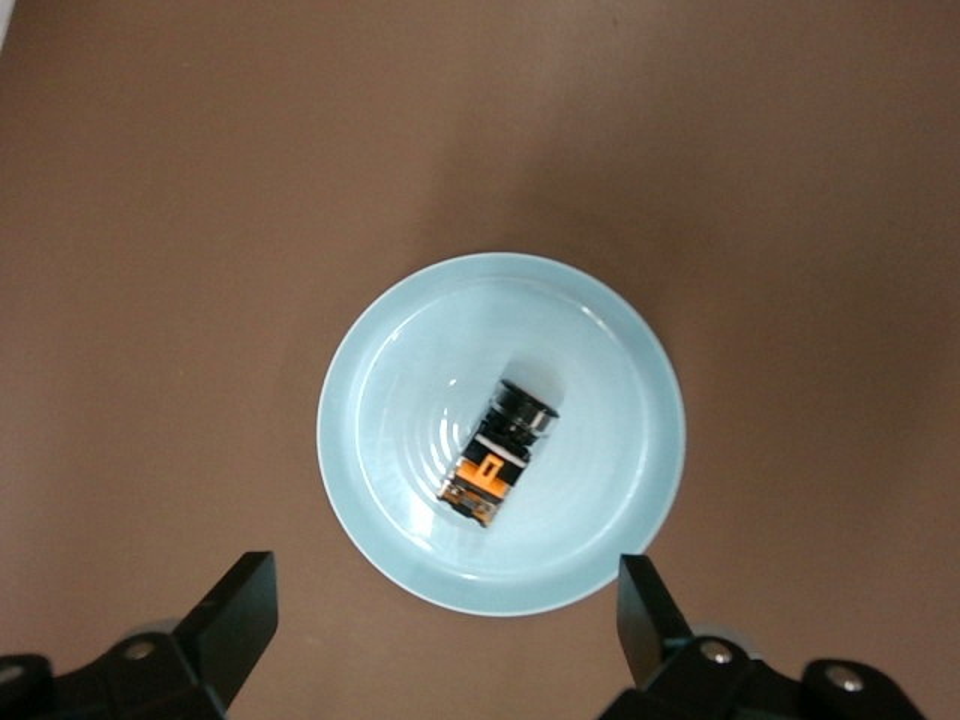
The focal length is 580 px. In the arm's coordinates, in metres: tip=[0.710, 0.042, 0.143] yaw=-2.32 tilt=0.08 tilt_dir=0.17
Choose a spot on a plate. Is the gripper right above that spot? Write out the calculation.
Plate: at (375, 510)
Where the gripper would land: (478, 488)
Error right in the image ≈ -0.057 m
Error up in the image ≈ -0.018 m
Image right, in the arm's axes = (cos(yaw), sin(yaw)) = (cos(-2.32), sin(-2.32)) = (-0.681, -0.732)
Image up, in the arm's axes = (-sin(yaw), cos(yaw)) = (0.732, -0.681)
Move = error right * image right + error up * image up = -0.057 * (-0.681, -0.732) + (-0.018) * (0.732, -0.681) = (0.026, 0.054) m
Target = tip + move = (0.710, 0.042) + (0.026, 0.054) = (0.736, 0.096) m
Length of the move = sqrt(0.026^2 + 0.054^2) = 0.060 m
Lined up (within 0.02 m)? 0.060 >= 0.02, so no
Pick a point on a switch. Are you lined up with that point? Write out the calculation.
Switch: at (500, 453)
Where the gripper would land: (478, 488)
Error right in the image ≈ 0.011 m
Error up in the image ≈ 0.017 m
Image right, in the arm's axes = (cos(yaw), sin(yaw)) = (cos(-2.32), sin(-2.32)) = (-0.681, -0.732)
Image up, in the arm's axes = (-sin(yaw), cos(yaw)) = (0.732, -0.681)
Move = error right * image right + error up * image up = 0.011 * (-0.681, -0.732) + 0.017 * (0.732, -0.681) = (0.005, -0.020) m
Target = tip + move = (0.710, 0.042) + (0.005, -0.020) = (0.715, 0.022) m
Length of the move = sqrt(0.005^2 + (-0.020)^2) = 0.021 m
Lined up (within 0.02 m)? 0.021 >= 0.02, so no
